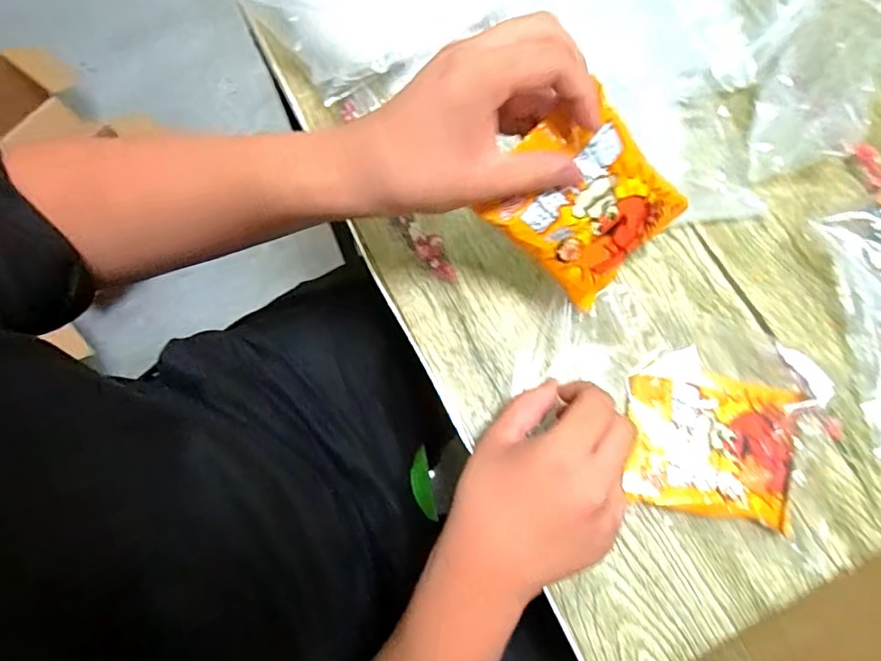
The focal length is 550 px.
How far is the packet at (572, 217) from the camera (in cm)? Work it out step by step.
Edge pixels: (602, 87), (479, 215)
Actual size ≈ 10.5 cm
Size in pixels = √((602 - 479)² + (215 - 87)²) = 178 px
Distance = focal length × actual size / size in pixels = 550 × 10.5 / 178 = 32.4 cm
